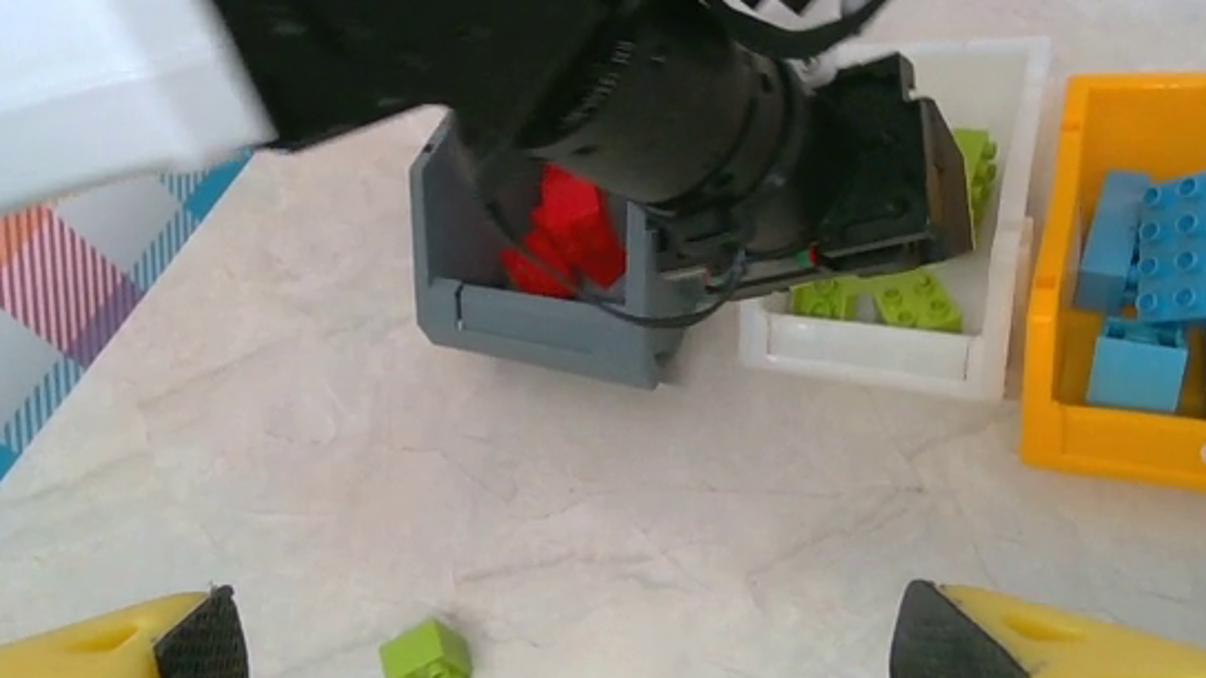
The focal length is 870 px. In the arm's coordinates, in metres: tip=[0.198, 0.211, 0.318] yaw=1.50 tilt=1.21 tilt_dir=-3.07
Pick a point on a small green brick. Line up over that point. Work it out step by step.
Small green brick: at (426, 659)
Going straight down, the gripper lands: below the image
Gap right in the image ≈ -0.171 m
Gap up in the image ≈ 0.108 m
Image right, in the arm's axes = (cos(yaw), sin(yaw)) = (cos(1.50), sin(1.50)) = (0.071, 0.997)
Image up, in the arm's axes = (-sin(yaw), cos(yaw)) = (-0.997, 0.071)
Move = gap right × image right + gap up × image up = -0.171 × (0.071, 0.997) + 0.108 × (-0.997, 0.071) = (-0.120, -0.163) m
New position = tip + move = (0.198, 0.211) + (-0.120, -0.163) = (0.078, 0.048) m
Distance to move = √((-0.120)² + (-0.163)²) = 0.202 m
Already lined up (within 0.02 m)? 0.202 ≥ 0.02, so no
